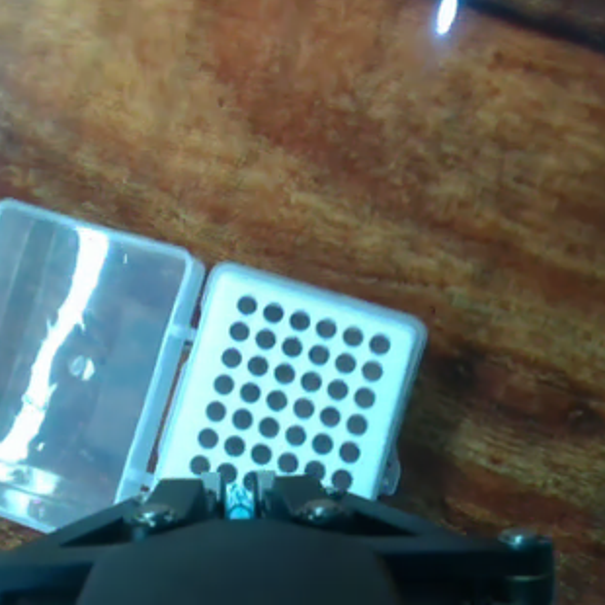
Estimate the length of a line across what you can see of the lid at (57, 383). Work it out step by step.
Real size ≈ 13.2 cm
Edge pixels: (14, 520), (107, 229)
Size in pixels = √((107 - 14)² + (520 - 229)²) = 305 px
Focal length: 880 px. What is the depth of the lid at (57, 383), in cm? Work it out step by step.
Distance = focal length · real size / size in pixels = 880 · 13.2 / 305 = 38.1 cm
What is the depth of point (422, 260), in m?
0.389
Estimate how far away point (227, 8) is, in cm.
40.0
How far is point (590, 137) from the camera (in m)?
0.391
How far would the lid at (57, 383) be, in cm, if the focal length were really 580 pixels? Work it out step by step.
Distance = focal length · real size / size in pixels = 580 · 13.2 / 305 = 25.1 cm
